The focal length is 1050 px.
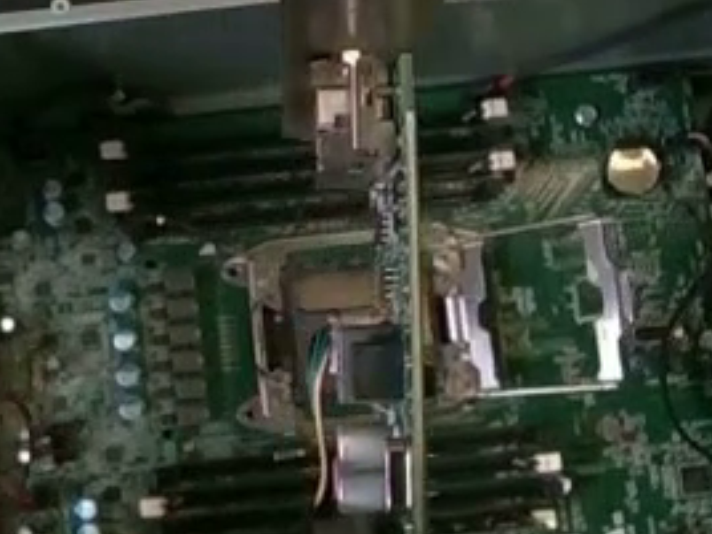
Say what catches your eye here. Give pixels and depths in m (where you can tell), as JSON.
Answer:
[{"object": "gpu", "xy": [391, 405]}, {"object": "processor socket", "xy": [277, 352], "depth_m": 0.405}]

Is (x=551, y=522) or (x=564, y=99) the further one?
(x=564, y=99)

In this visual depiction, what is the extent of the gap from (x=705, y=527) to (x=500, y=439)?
8.5 centimetres

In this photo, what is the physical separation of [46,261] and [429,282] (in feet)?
0.49

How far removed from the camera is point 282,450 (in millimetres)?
403

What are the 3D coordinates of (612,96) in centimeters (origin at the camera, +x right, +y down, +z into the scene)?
(10.2, -6.8, 42.7)

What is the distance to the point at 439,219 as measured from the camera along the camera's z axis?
1.365 ft

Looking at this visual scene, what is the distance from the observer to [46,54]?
30.1 centimetres

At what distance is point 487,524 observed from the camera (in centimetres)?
39.6

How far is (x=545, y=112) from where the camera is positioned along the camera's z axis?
424mm

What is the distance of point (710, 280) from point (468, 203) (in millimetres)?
98

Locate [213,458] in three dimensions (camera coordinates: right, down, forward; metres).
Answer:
(-0.055, 0.074, 0.402)

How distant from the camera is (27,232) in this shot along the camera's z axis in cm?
40.4

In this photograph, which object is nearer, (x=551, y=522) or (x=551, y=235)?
(x=551, y=522)

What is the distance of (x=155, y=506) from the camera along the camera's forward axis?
38.0cm

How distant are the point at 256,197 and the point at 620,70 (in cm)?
15.4

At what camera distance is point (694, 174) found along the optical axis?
16.80 inches

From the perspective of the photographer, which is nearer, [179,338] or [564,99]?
[179,338]
